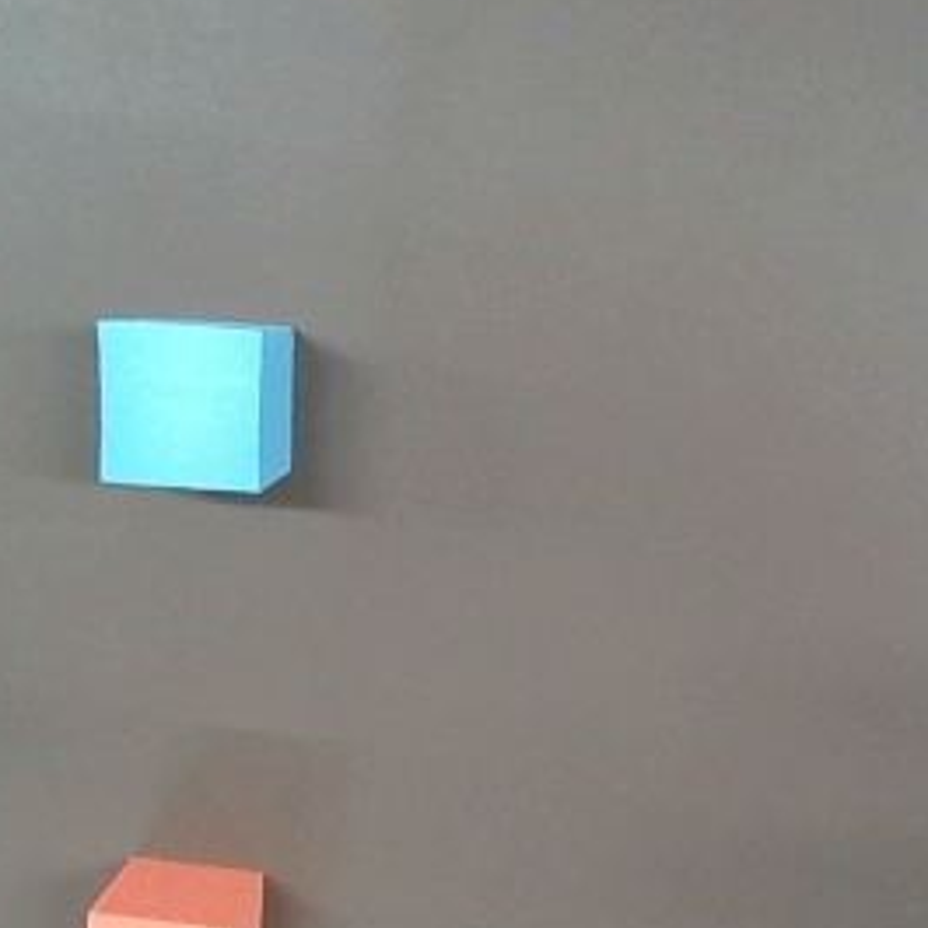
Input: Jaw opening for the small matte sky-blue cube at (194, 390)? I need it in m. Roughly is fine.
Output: ~0.07 metres
